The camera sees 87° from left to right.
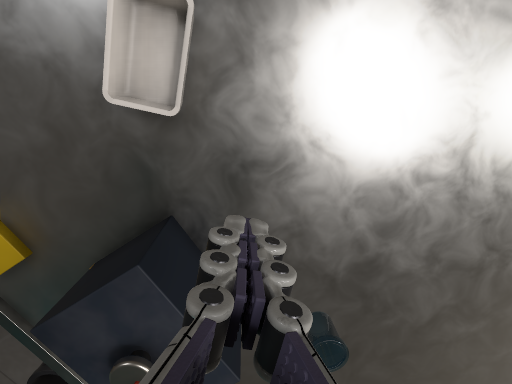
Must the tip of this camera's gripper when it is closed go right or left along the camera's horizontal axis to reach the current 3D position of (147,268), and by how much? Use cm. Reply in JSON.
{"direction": "left", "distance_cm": 10.1}

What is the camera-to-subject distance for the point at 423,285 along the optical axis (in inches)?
17.18

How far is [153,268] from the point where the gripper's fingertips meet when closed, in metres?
0.171

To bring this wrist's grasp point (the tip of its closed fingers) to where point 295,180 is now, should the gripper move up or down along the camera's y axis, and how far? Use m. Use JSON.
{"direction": "up", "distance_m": 0.046}

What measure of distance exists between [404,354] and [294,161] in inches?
15.81

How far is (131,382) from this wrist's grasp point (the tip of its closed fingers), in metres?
0.229

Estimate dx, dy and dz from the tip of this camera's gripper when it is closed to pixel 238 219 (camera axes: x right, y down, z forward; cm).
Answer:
(-0.3, -1.5, 0.3)

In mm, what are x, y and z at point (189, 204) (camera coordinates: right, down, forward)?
(-93, 17, 380)

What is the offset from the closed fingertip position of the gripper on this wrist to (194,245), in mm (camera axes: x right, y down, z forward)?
(-82, 47, 246)

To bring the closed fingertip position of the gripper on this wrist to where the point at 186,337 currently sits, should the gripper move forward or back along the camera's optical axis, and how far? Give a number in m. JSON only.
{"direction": "back", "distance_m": 0.076}

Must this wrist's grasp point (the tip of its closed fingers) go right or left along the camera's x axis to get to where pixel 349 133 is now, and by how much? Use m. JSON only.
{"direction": "right", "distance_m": 0.131}

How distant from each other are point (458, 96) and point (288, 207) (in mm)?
263

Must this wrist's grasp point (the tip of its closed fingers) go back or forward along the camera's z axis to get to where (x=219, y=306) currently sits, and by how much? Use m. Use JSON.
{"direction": "back", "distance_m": 0.064}

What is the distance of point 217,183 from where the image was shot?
0.373 meters

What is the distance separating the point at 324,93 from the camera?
345mm

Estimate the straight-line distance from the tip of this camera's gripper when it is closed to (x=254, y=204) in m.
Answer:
0.238

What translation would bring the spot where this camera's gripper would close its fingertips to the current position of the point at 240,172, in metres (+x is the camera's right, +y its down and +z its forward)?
(-0.014, -0.057, 0.224)

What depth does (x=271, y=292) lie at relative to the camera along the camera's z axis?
9.9 cm

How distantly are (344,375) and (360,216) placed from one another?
12.00 inches

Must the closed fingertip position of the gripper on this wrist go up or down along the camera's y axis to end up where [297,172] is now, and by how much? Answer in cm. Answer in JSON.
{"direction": "up", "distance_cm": 5.7}
